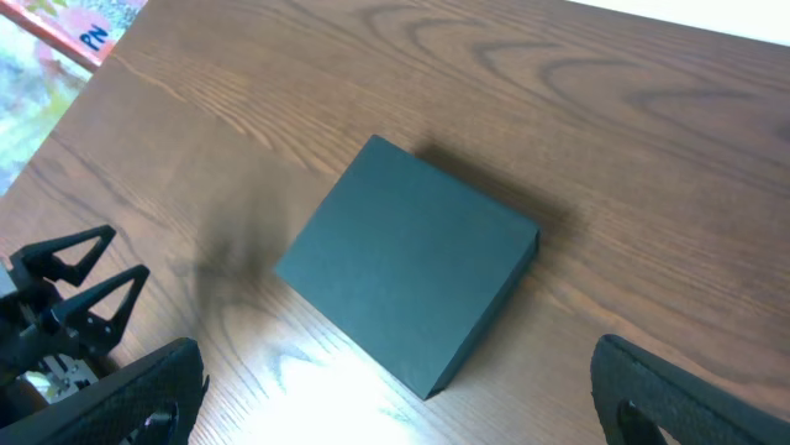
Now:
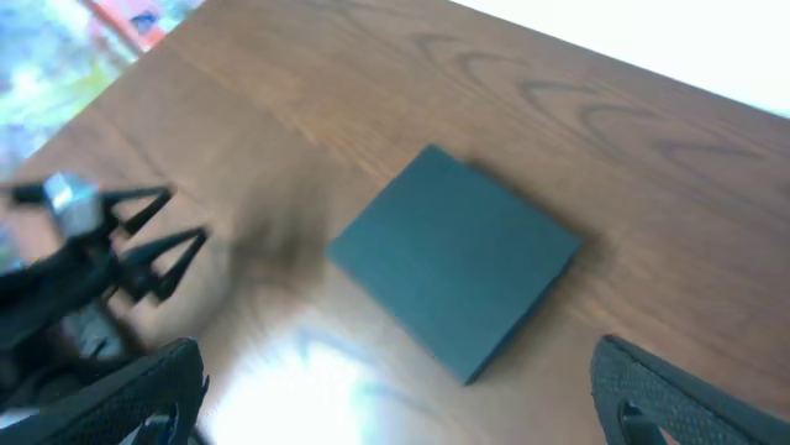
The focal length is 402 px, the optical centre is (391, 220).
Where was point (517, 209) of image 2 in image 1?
[468, 199]
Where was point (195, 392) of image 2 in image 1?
on the gripper
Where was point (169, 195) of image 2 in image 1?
[113, 233]
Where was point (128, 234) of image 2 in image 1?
[75, 280]
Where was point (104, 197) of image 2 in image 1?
[34, 253]
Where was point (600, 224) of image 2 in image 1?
[571, 196]
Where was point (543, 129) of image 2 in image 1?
[502, 96]
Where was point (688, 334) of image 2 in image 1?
[674, 310]
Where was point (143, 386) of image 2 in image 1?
on the gripper
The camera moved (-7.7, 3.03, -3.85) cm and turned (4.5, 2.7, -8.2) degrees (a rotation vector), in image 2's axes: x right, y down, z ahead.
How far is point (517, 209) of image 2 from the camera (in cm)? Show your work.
In image 1: (468, 199)
Lens distortion: small
Without the rotation = (468, 199) rotated by (-4.5, -2.7, 8.2) degrees = (449, 240)
Shift in x = 449 - 517 = -68 px
Pixels from centre = 449 - 391 = 58 px
Depth = (focal length * move right - pixels from centre * move ahead) / shift = (402 * (-7.7) - 58 * (-3.85)) / (-68) = (-3095.4 - (-223.3)) / (-68) = -2872.1 / (-68) = 42.2 cm
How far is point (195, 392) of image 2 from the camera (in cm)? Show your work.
In image 1: it moves with the camera, so can't triangulate
Depth by eye ≈ 9.3 cm
